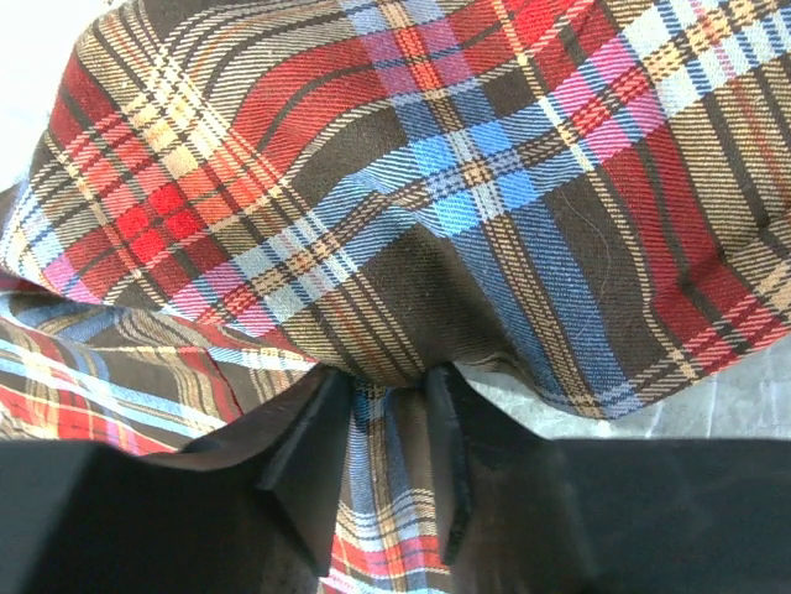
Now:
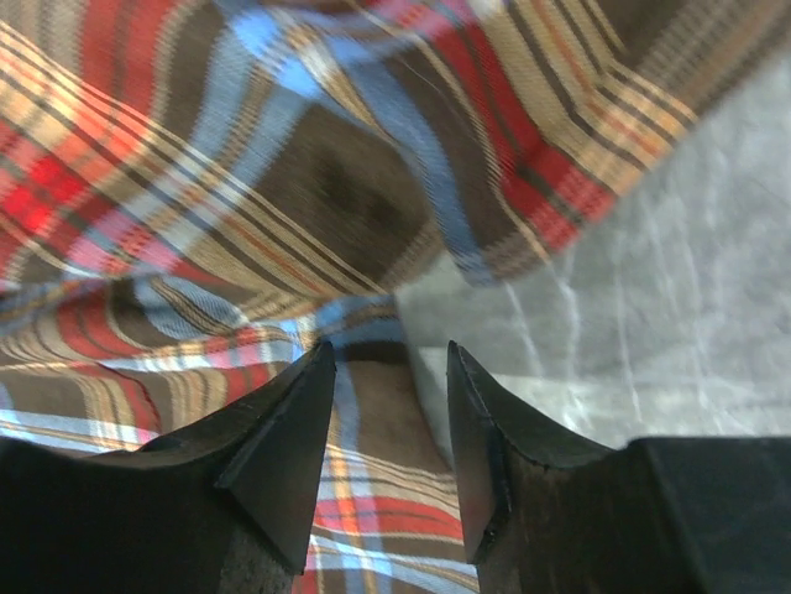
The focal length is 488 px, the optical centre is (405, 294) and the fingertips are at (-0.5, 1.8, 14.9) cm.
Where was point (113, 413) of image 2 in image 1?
[200, 404]
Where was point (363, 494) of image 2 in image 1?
[411, 534]
